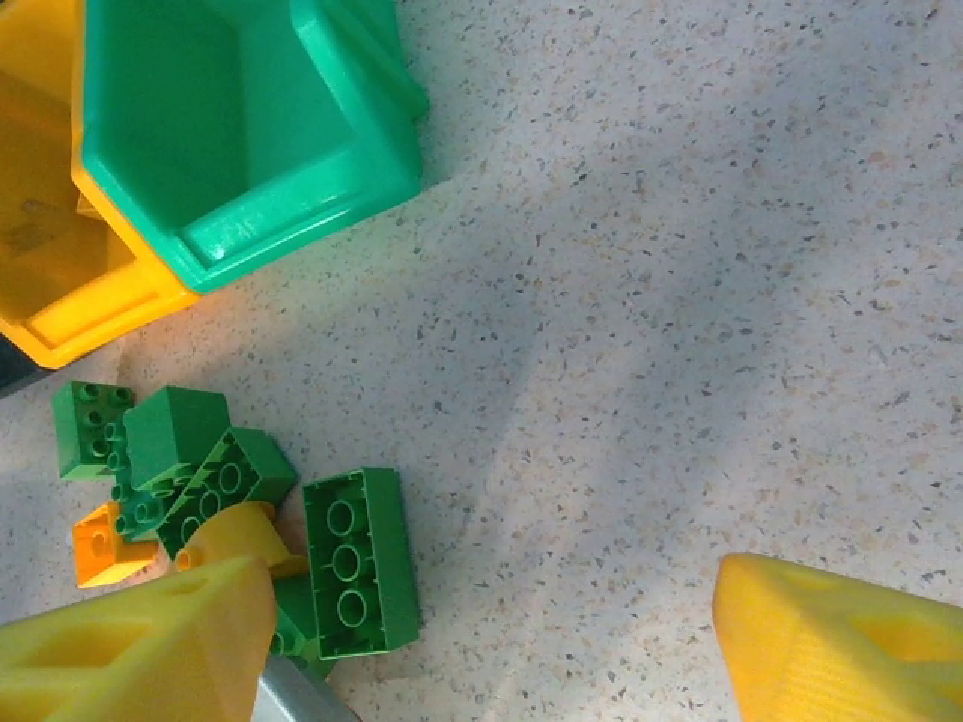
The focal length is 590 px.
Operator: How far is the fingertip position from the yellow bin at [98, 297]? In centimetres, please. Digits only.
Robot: 27.2
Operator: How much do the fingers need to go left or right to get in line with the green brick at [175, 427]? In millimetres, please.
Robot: left by 138
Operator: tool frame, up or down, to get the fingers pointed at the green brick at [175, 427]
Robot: down
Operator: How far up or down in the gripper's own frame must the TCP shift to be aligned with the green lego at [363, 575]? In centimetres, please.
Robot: down by 8.9
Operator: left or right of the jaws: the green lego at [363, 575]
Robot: left
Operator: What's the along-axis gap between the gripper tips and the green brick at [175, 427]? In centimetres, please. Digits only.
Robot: 15.1
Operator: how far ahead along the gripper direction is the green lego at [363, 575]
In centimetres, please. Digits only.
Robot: 8.9
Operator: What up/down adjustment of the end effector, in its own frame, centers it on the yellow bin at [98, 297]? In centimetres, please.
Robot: down by 2.1
